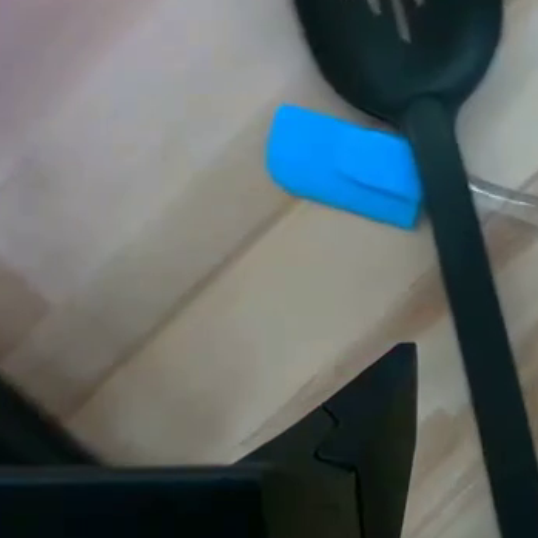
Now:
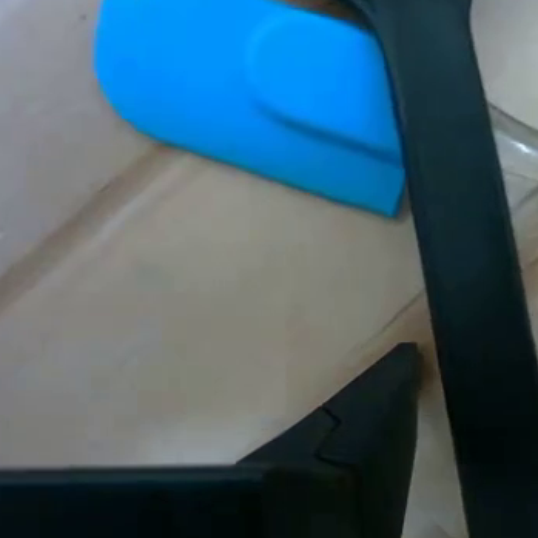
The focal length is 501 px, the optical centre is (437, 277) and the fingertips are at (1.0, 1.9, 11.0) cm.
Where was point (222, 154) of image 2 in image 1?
[323, 198]
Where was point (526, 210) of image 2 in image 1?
[488, 224]
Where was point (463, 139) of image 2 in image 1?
[456, 197]
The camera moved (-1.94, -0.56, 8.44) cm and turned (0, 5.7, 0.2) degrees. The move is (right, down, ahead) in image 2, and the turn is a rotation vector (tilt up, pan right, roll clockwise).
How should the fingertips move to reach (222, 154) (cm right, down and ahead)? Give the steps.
Match in image 1: (323, 198)
Lens distortion: small
With the camera's turn undone = (323, 198) rotated by (0, -5.7, -0.2) degrees = (269, 196)
Parallax in x = 269 - 222 = 47 px
Pixels from centre = 269 - 437 = -168 px
Depth = (focal length × move right - pixels from centre × move ahead) / parallax = (501 × (-1.94) - (-168) × 8.44) / 47 = (-971.94 - (-1417.92)) / 47 = 445.98 / 47 = 9.5 cm
Right of the camera = (x - centre x) × depth / focal length = (222 - 437) × 9.5 / 501 = -4.1 cm
Down from the camera = (y - centre y) × depth / focal length = (154 - 277) × 9.5 / 501 = -2.3 cm
Offset = (right, down, depth) - fingertips = (-4.1, -2.3, 9.5) - (1.0, 1.9, 11.0) = (-5.1, -4.2, -1.5) cm
Between the fingers? no
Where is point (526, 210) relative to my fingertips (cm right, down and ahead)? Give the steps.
Match in image 1: (488, 224)
Lens distortion: small
With the camera's turn undone = (488, 224) rotated by (0, -5.7, -0.2) degrees = (438, 224)
Parallax in x = 438 - 526 = -88 px
Pixels from centre = 438 - 437 = 1 px
Depth = (focal length × move right - pixels from centre × move ahead) / parallax = (501 × (-1.94) - 1 × 8.44) / (-88) = (-971.94 - 8.44) / (-88) = -980.38 / (-88) = 11.1 cm
Right of the camera = (x - centre x) × depth / focal length = (526 - 437) × 11.1 / 501 = 2.0 cm
Down from the camera = (y - centre y) × depth / focal length = (210 - 277) × 11.1 / 501 = -1.5 cm
Offset = (right, down, depth) - fingertips = (2.0, -1.5, 11.1) - (1.0, 1.9, 11.0) = (1.0, -3.4, 0.1) cm
Between the fingers? no
